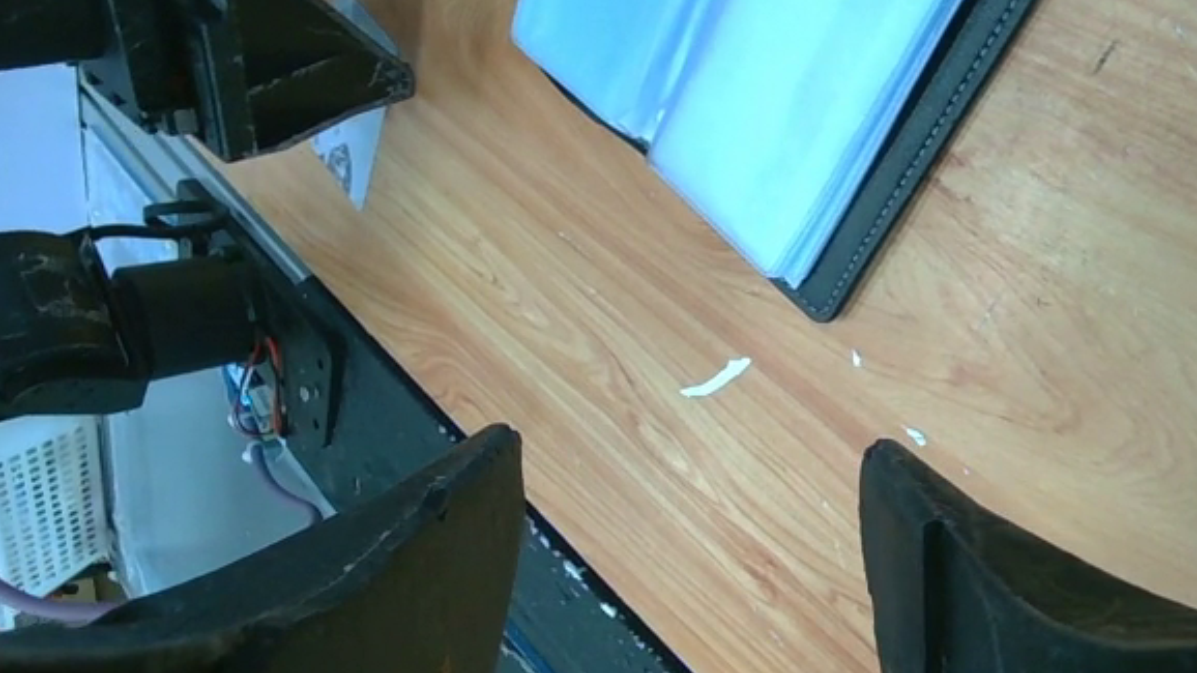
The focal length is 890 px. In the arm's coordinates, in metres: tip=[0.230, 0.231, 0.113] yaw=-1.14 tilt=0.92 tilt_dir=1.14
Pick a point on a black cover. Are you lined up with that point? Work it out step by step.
Black cover: pixel (961, 44)
Where the gripper would land, going straight down: (960, 343)
Gap right in the image ≈ -0.001 m
Gap up in the image ≈ 0.071 m
Image right, in the arm's axes = (cos(yaw), sin(yaw)) = (cos(-1.14), sin(-1.14)) = (0.418, -0.909)
Image up, in the arm's axes = (-sin(yaw), cos(yaw)) = (0.909, 0.418)
Move = gap right · image right + gap up · image up = -0.001 · (0.418, -0.909) + 0.071 · (0.909, 0.418) = (0.064, 0.031) m
New position = tip + move = (0.230, 0.231) + (0.064, 0.031) = (0.294, 0.262) m
Distance to move = √(0.064² + 0.031²) = 0.071 m
Lined up (within 0.02 m)? 0.071 ≥ 0.02, so no
